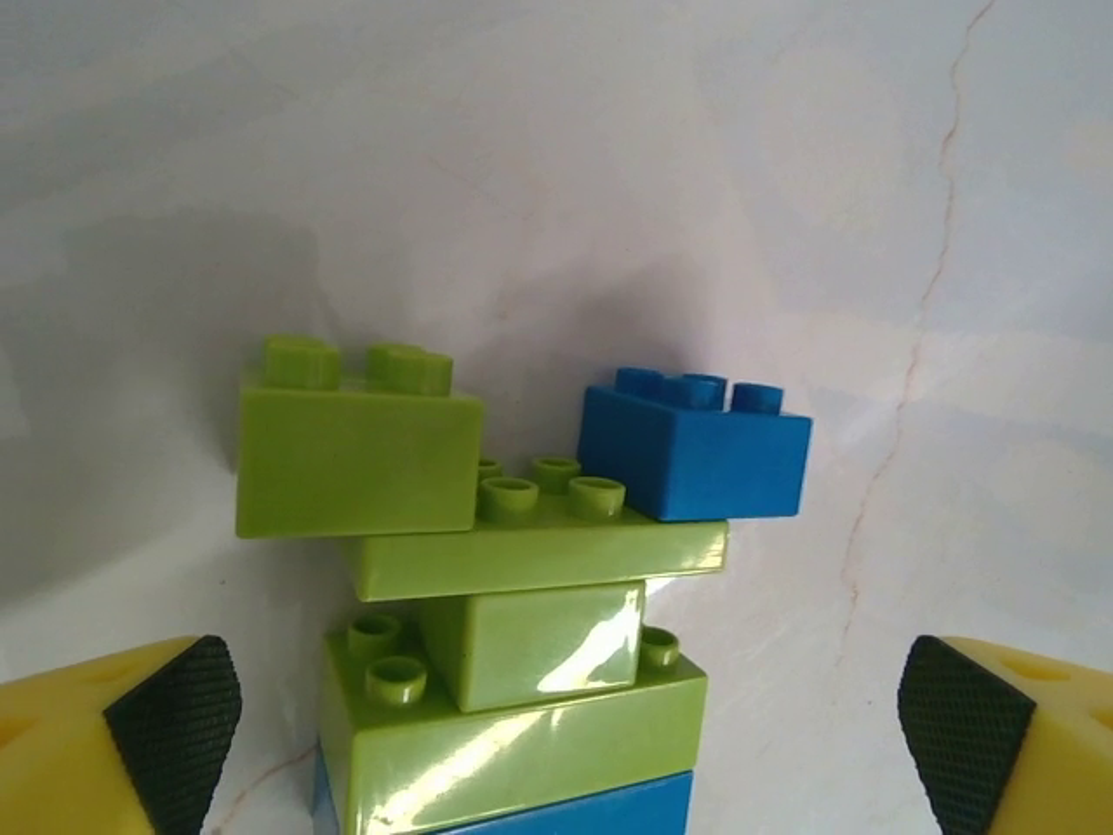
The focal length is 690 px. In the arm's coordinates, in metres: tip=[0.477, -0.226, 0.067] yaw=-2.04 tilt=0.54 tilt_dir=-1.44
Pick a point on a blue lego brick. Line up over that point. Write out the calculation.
Blue lego brick: pixel (689, 460)
Where the gripper would land: (532, 634)
Gap right in the image ≈ 0.029 m
Gap up in the image ≈ 0.025 m
Image right, in the arm's axes = (cos(yaw), sin(yaw)) = (cos(-2.04), sin(-2.04)) = (-0.452, -0.892)
Image up, in the arm's axes = (-sin(yaw), cos(yaw)) = (0.892, -0.452)
Move = gap right * image right + gap up * image up = 0.029 * (-0.452, -0.892) + 0.025 * (0.892, -0.452) = (0.009, -0.037) m
Goal = tip + move = (0.477, -0.226) + (0.009, -0.037) = (0.486, -0.263) m
Length of the move = sqrt(0.009^2 + (-0.037)^2) = 0.038 m
Lined up to begin with (within 0.02 m)? 0.038 >= 0.02, so no
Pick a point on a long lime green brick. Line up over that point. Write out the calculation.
Long lime green brick: pixel (373, 451)
Where the gripper would land: (532, 634)
Gap right in the image ≈ -0.022 m
Gap up in the image ≈ 0.032 m
Image right, in the arm's axes = (cos(yaw), sin(yaw)) = (cos(-2.04), sin(-2.04)) = (-0.452, -0.892)
Image up, in the arm's axes = (-sin(yaw), cos(yaw)) = (0.892, -0.452)
Move = gap right * image right + gap up * image up = -0.022 * (-0.452, -0.892) + 0.032 * (0.892, -0.452) = (0.038, 0.005) m
Goal = tip + move = (0.477, -0.226) + (0.038, 0.005) = (0.515, -0.221) m
Length of the move = sqrt(0.038^2 + 0.005^2) = 0.038 m
Lined up to begin with (within 0.02 m)? 0.038 >= 0.02, so no
